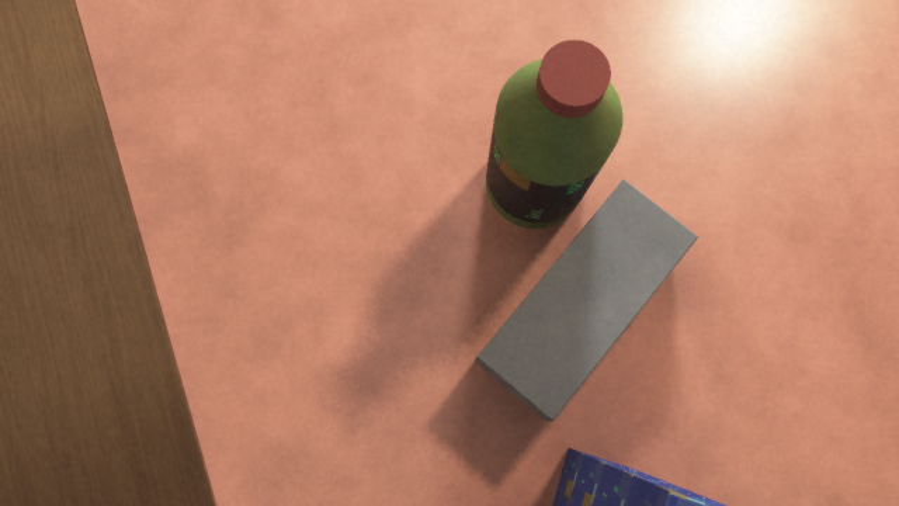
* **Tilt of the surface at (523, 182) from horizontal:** 90°
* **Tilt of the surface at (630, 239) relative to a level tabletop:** 0°
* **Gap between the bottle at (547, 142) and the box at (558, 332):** 11 mm
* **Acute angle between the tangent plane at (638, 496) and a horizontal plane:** 90°
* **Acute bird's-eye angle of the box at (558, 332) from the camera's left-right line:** 50°
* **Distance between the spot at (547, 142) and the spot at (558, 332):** 111 mm
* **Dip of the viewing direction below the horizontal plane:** 79°
